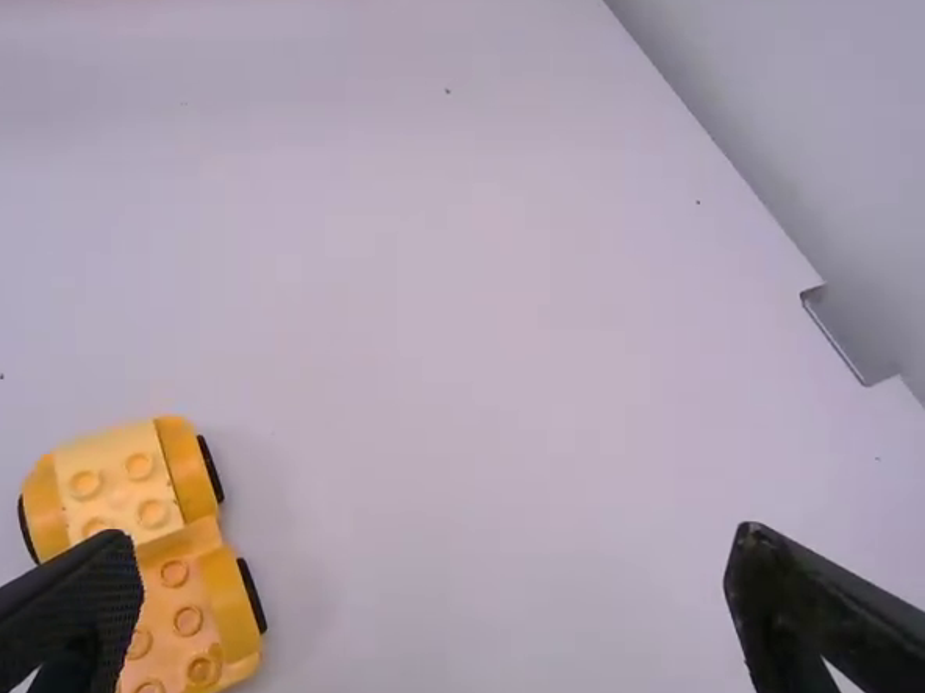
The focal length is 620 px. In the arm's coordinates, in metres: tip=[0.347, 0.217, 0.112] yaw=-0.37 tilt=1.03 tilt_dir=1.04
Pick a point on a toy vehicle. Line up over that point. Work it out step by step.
Toy vehicle: at (146, 481)
Going straight down, the gripper lands at: (333, 647)
Offset right in the image ≈ -0.066 m
Offset up in the image ≈ 0.044 m
Image right, in the arm's axes = (cos(yaw), sin(yaw)) = (cos(-0.37), sin(-0.37)) = (0.932, -0.362)
Image up, in the arm's axes = (-sin(yaw), cos(yaw)) = (0.362, 0.932)
Move = offset right * image right + offset up * image up = -0.066 * (0.932, -0.362) + 0.044 * (0.362, 0.932) = (-0.046, 0.065) m
New position = tip + move = (0.347, 0.217) + (-0.046, 0.065) = (0.301, 0.282) m
Distance to move = sqrt((-0.046)^2 + 0.065^2) = 0.080 m
Already lined up (within 0.02 m)? 0.080 >= 0.02, so no
